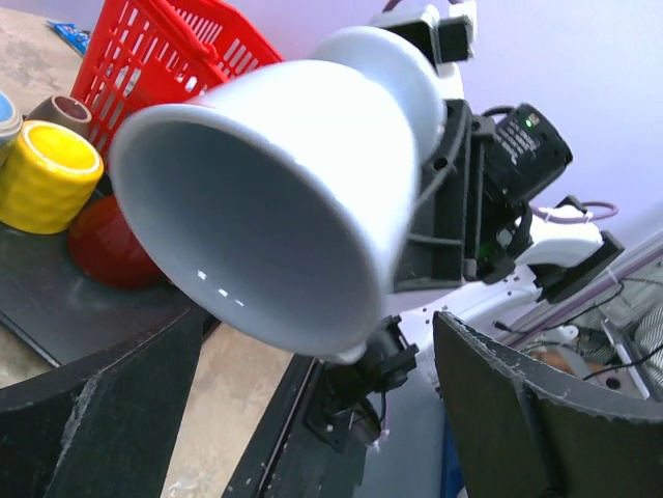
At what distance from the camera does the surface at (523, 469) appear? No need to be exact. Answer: 8 centimetres.
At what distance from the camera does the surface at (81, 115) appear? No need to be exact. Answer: 46 centimetres.
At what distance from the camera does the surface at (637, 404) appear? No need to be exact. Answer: 7 centimetres.
